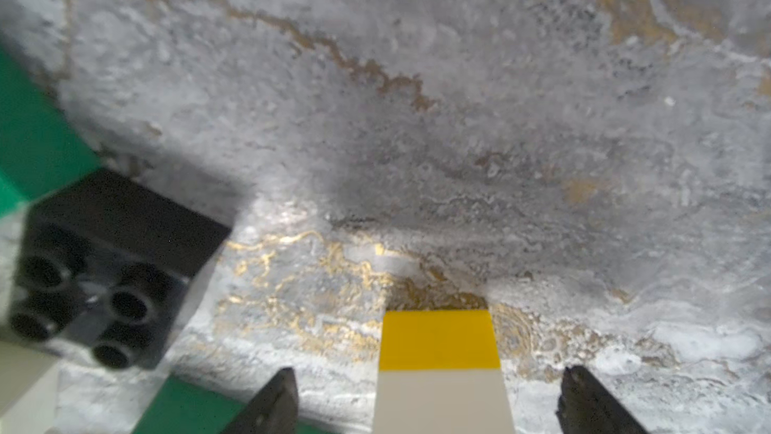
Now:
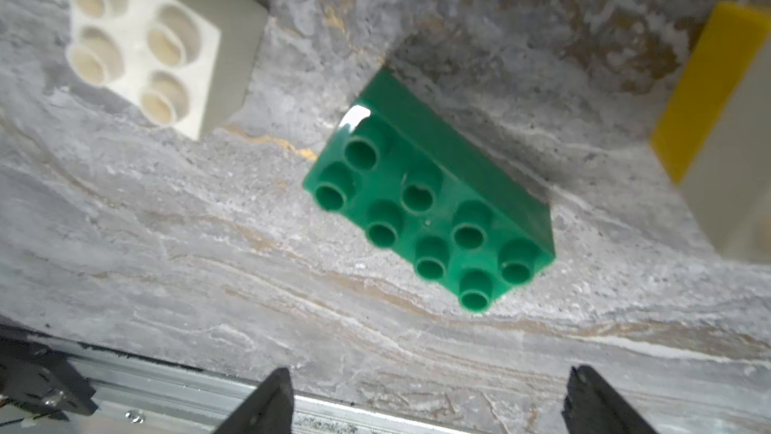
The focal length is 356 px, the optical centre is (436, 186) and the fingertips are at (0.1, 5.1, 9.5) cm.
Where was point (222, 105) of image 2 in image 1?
[31, 430]
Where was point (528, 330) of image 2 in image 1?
out of view
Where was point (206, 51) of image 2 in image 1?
out of view
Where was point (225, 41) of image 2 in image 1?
[6, 419]
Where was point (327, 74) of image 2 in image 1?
[125, 386]
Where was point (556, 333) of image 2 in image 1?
out of view
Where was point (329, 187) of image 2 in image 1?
out of view
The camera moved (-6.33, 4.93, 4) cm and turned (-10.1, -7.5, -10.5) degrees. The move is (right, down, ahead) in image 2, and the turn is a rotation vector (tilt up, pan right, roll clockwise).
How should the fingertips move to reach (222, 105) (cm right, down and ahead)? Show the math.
Same point in image 1: (31, 430)
Lens distortion: small, but non-square pixels can throw off triangulation
Depth ≈ 9.4 cm
Right of the camera = (x - centre x) * depth / focal length = (222 - 436) * 9.4 / 356 = -5.7 cm
Down from the camera = (y - centre y) * depth / focal length = (105 - 186) * 9.4 / 356 = -2.1 cm
Offset = (right, down, depth) - fingertips = (-5.7, -2.1, 9.4) - (0.1, 5.1, 9.5) = (-5.8, -7.2, -0.1) cm
Between the fingers? no
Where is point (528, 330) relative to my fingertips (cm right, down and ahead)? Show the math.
Same point in image 1: out of view, so can't triangulate
Depth ≈ 14.1 cm
Right of the camera ≈ 3.7 cm
Down from the camera ≈ 5.3 cm
Offset = (right, down, depth) - fingertips = (3.7, 5.3, 14.1) - (0.1, 5.1, 9.5) = (3.6, 0.2, 4.6) cm
Between the fingers? no
